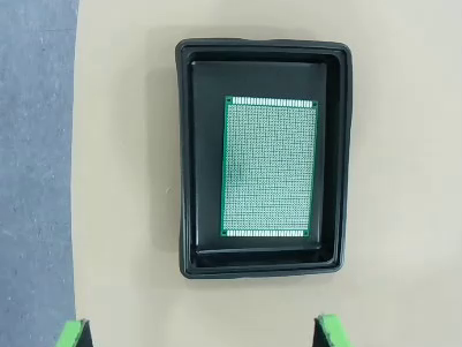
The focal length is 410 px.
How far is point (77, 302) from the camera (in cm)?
37.3
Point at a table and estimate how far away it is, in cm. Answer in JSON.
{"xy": [456, 148], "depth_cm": 35.2}
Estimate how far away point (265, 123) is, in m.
0.341
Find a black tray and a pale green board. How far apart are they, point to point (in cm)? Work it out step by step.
Black tray: at (263, 269), depth ≈ 33.9 cm
Pale green board: at (269, 166), depth ≈ 34.9 cm
Gap in the image plane ≈ 8.6 cm
Depth gap = 34.9 - 33.9 = 1.0 cm
Straight-line distance = sqrt(gap in the image plane^2 + depth gap^2) = sqrt(8.6^2 + 1.0^2) = 8.7 cm
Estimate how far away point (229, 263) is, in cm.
34.6
